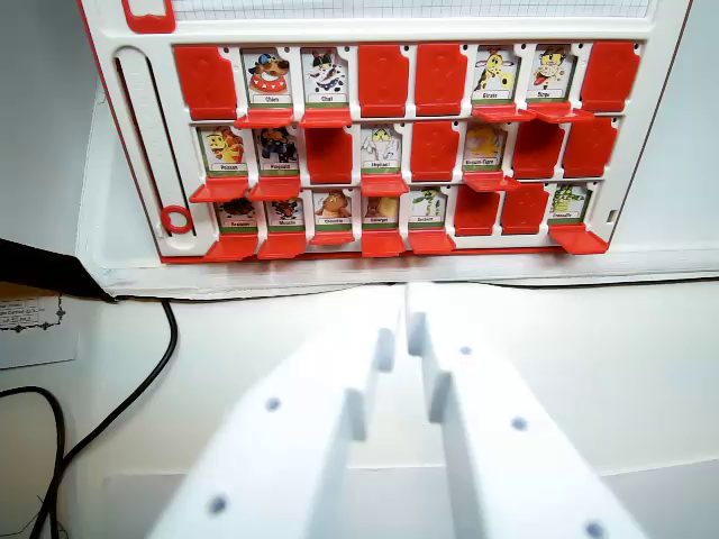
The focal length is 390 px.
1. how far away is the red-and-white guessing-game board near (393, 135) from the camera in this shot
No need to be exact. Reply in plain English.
9 inches, roughly.
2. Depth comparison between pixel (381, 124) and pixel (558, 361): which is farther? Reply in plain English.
Pixel (558, 361) sits farther back.
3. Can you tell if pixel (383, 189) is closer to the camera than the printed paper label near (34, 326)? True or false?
true
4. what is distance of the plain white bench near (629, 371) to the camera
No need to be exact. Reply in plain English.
Maybe 11 inches.
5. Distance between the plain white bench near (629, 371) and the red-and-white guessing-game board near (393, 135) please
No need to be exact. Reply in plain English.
Around 9 inches, point to point.
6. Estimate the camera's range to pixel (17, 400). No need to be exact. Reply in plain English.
The camera is 10 inches from pixel (17, 400).
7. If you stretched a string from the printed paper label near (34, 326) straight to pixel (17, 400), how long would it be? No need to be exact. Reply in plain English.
Somewhere around 2 inches.
